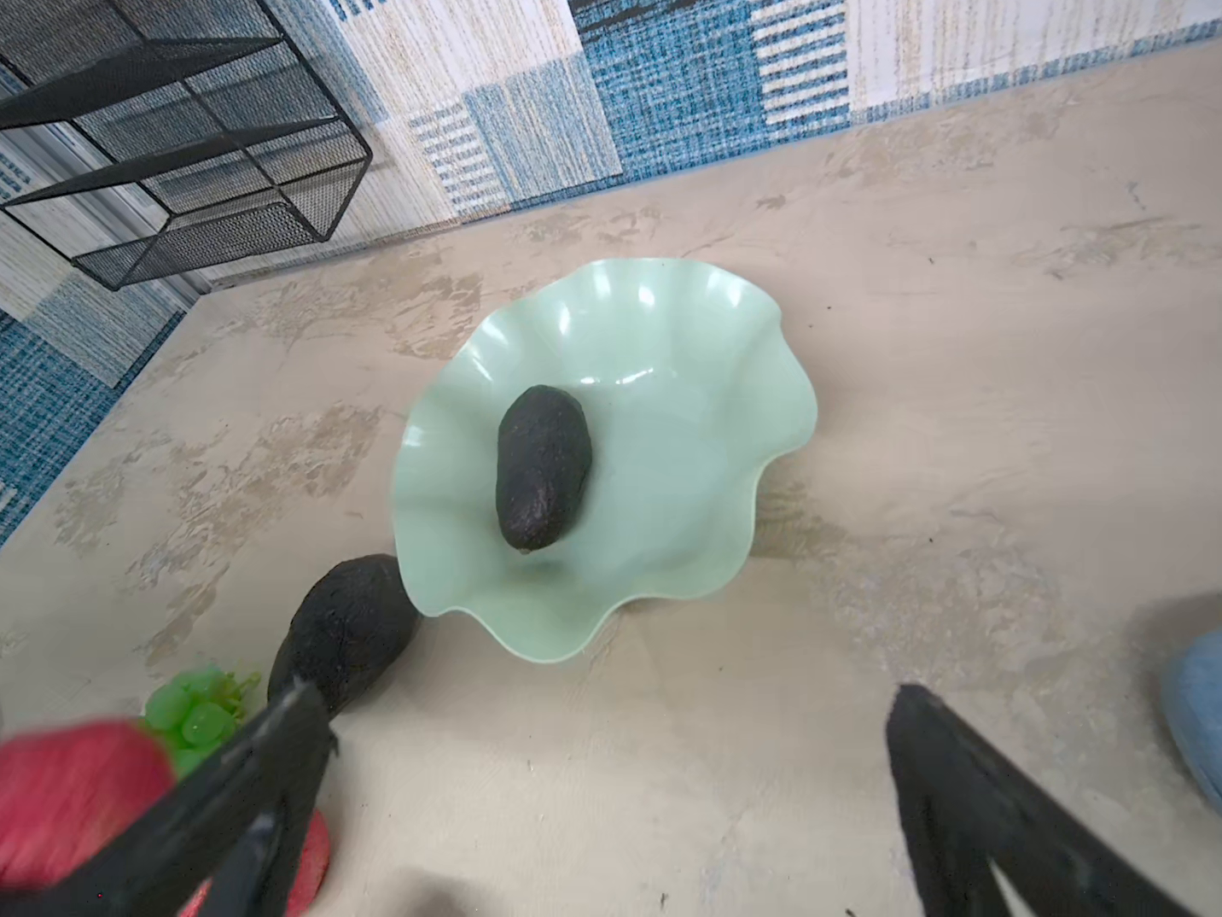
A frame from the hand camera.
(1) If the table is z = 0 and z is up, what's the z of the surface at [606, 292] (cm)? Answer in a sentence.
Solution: Its height is 5.3 centimeters.
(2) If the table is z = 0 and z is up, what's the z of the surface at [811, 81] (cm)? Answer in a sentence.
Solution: It's 2.5 centimeters up.
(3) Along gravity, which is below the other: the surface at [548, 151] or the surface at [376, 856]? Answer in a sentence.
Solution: The surface at [376, 856] is lower.
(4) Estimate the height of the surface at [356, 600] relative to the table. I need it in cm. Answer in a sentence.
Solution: Its height is 5.4 centimeters.
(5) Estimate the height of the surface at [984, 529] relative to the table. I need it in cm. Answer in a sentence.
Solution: It's 0.0 centimeters up.
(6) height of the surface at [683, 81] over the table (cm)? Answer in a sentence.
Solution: It's 5.4 centimeters up.
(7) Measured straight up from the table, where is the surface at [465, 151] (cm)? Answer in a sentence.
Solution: Its height is 5.1 centimeters.
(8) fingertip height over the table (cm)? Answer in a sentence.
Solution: The tips are 17.7 centimeters up.
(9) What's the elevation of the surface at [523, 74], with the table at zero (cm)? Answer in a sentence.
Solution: Its height is 9.8 centimeters.
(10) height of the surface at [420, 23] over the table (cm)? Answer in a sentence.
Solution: Its height is 16.1 centimeters.
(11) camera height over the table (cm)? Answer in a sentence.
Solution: It's 27.4 centimeters up.
